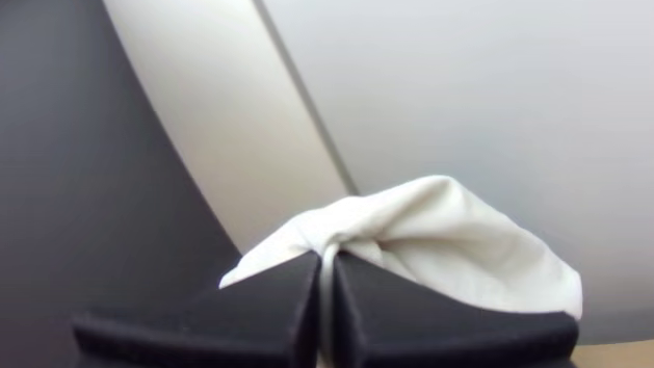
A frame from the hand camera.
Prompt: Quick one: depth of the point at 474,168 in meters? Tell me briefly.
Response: Roughly 0.549 m from the viewpoint.

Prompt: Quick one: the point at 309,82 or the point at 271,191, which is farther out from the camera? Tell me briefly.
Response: I think the point at 271,191.

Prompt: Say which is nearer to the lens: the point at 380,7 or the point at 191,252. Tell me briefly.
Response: The point at 380,7, it seems.

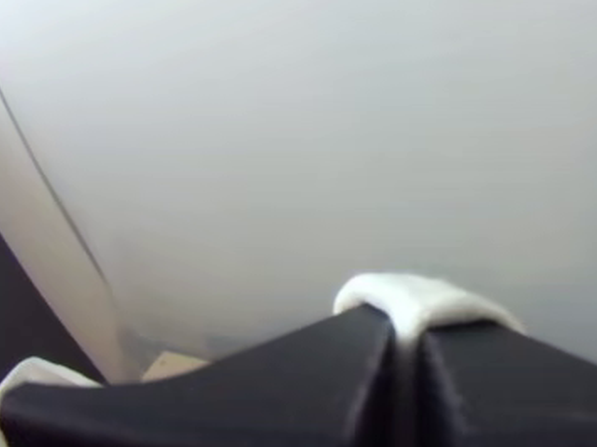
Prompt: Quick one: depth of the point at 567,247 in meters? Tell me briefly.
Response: Roughly 0.604 m from the viewpoint.

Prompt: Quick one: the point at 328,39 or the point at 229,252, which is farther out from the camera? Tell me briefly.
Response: I think the point at 229,252.

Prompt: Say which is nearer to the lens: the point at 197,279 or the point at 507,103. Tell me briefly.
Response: The point at 507,103, it seems.

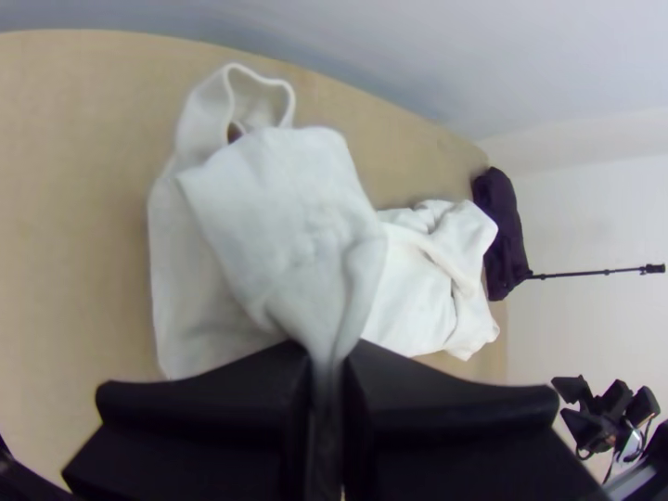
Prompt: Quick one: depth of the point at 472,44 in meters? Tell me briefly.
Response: Roughly 0.434 m from the viewpoint.

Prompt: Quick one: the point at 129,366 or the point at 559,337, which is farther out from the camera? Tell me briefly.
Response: I think the point at 559,337.

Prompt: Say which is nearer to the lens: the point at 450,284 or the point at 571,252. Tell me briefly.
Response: The point at 450,284, it seems.

